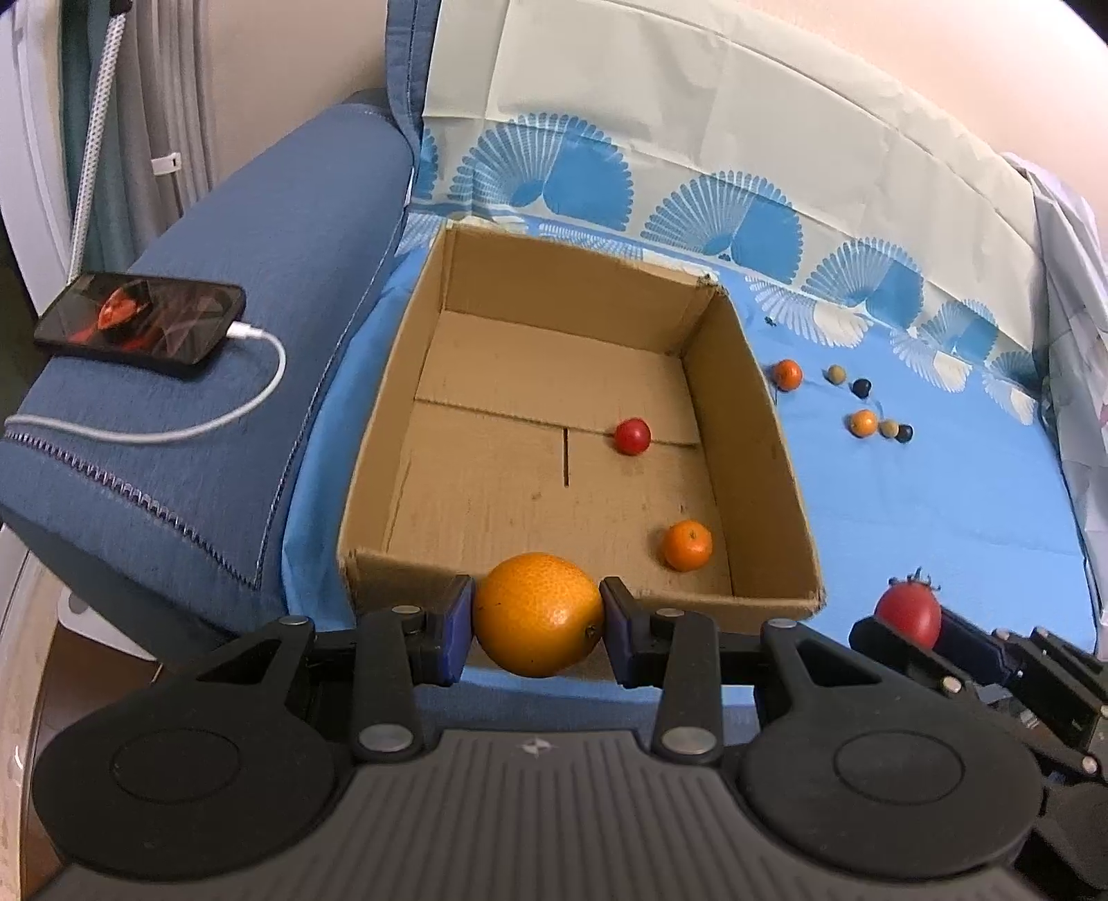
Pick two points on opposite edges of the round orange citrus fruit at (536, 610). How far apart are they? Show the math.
True size: about 3.2 cm
Endpoints: (510, 558), (565, 667)
Size in pixels = sqrt((565 - 510)^2 + (667 - 558)^2) = 122 px
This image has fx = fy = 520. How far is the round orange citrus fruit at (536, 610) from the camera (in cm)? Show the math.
Distance = focal length * true size / size in pixels = 520 * 3.2 / 122 = 13.6 cm
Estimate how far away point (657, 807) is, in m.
0.047
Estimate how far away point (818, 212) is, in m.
0.669
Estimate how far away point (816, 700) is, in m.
0.064
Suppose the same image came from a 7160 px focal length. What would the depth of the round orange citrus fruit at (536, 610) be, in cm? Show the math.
Distance = focal length * true size / size in pixels = 7160 * 3.2 / 122 = 187.8 cm
